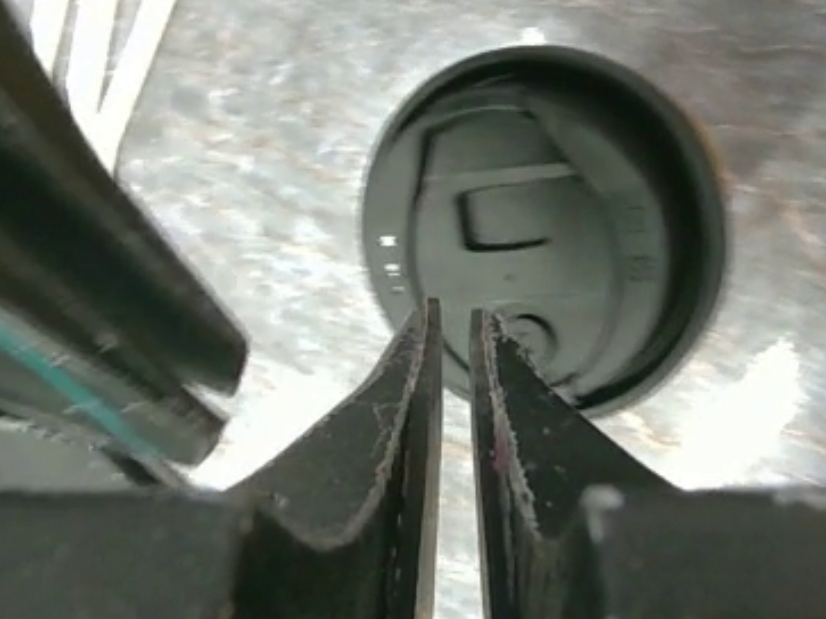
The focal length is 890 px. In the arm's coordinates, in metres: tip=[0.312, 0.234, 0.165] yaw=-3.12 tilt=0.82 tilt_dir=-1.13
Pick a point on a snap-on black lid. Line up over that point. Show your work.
Snap-on black lid: at (544, 192)
Where the gripper would land: (548, 274)
Error right in the image ≈ -0.001 m
Error up in the image ≈ 0.018 m
Image right, in the arm's axes = (cos(yaw), sin(yaw)) = (cos(-3.12), sin(-3.12)) = (-1.000, -0.022)
Image up, in the arm's axes = (-sin(yaw), cos(yaw)) = (0.022, -1.000)
Move = error right × image right + error up × image up = -0.001 × (-1.000, -0.022) + 0.018 × (0.022, -1.000) = (0.001, -0.018) m
New position = tip + move = (0.312, 0.234) + (0.001, -0.018) = (0.313, 0.216) m
Distance to move = √(0.001² + (-0.018)²) = 0.018 m
Lined up to begin with (within 0.02 m)? 0.018 < 0.02, so yes
